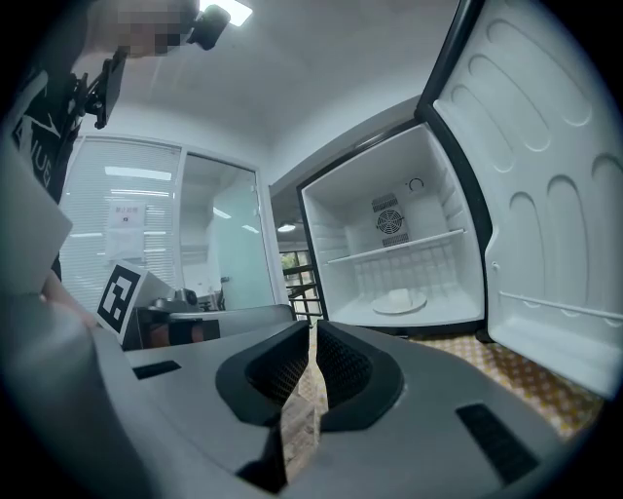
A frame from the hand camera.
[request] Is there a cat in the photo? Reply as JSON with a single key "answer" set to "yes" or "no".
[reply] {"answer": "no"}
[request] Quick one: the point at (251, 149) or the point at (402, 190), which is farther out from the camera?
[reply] point at (251, 149)
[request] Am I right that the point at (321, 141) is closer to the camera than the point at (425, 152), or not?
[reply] No.
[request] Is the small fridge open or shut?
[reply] The small fridge is open.
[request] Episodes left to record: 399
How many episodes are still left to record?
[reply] 399 episodes
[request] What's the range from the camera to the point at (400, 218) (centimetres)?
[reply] 44.4
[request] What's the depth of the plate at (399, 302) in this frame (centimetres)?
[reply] 33.7
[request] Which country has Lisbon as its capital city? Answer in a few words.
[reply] Portugal
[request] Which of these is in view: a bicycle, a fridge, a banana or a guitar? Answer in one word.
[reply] Fridge
